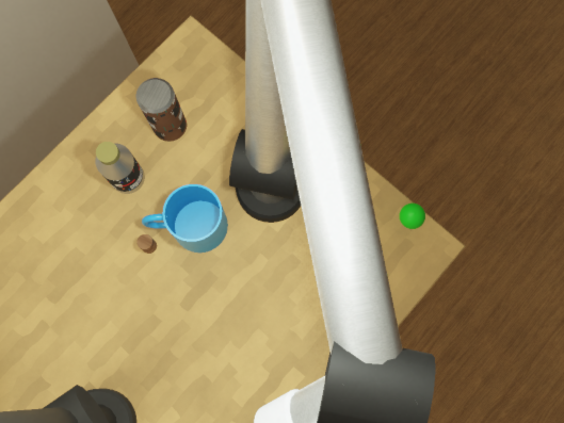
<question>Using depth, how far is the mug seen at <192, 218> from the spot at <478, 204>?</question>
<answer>Around 102.1 cm.</answer>
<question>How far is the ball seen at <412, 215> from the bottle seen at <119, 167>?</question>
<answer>Around 42.7 cm.</answer>
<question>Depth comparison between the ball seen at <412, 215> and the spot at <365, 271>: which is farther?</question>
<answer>The ball seen at <412, 215>.</answer>
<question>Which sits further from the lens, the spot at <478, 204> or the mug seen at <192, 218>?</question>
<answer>The spot at <478, 204>.</answer>
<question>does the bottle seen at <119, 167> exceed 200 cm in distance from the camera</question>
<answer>Nope.</answer>
